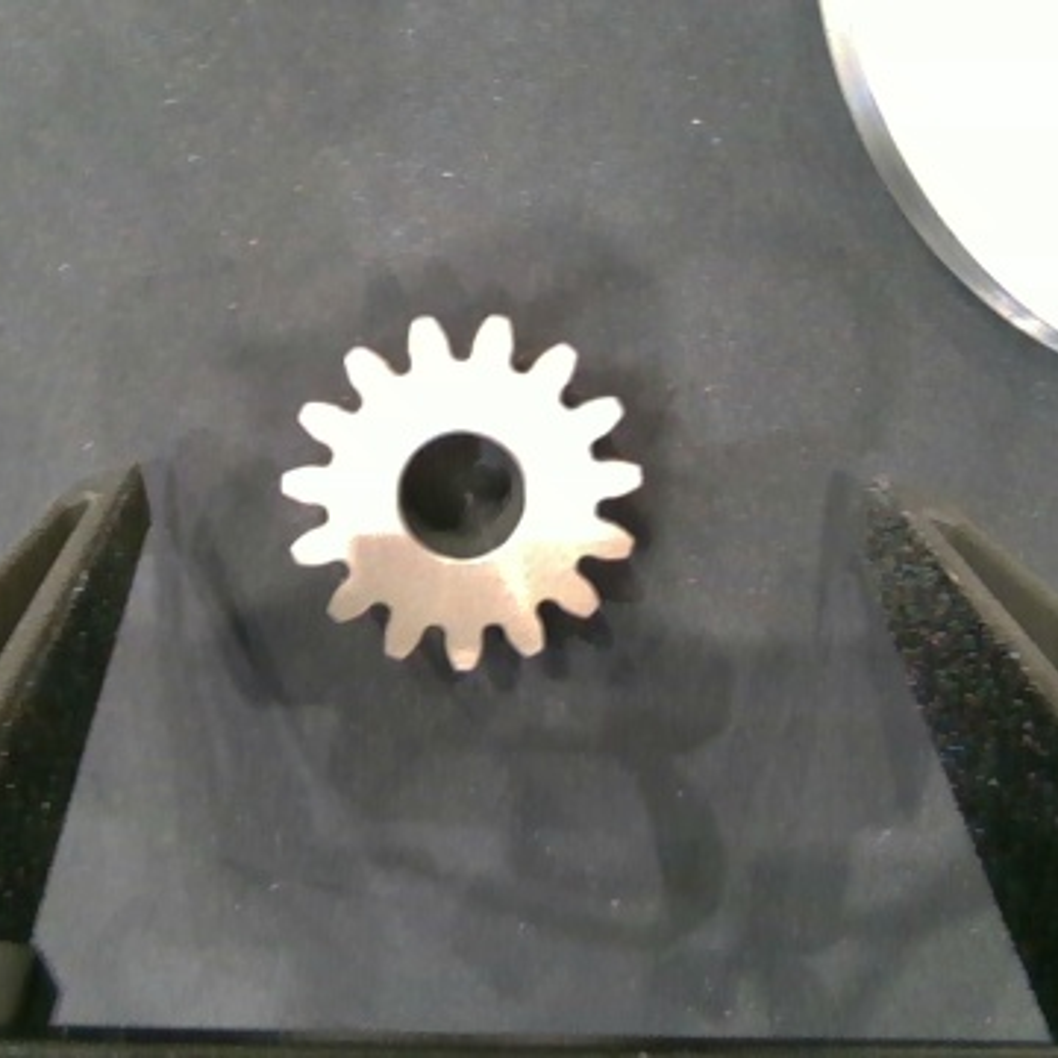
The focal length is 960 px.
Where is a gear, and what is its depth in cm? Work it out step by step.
Pixel: (459, 583)
Edge pixels: (292, 499), (636, 486)
Size in pixels = sqrt((636 - 292)^2 + (499 - 486)^2) = 344 px
Physical size ≈ 4.0 cm
Distance from the camera = focal length * physical size / size in pixels = 960 * 4.0 / 344 = 11.2 cm
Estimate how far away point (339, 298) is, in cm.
13.3
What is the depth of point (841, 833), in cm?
14.8
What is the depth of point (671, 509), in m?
0.139
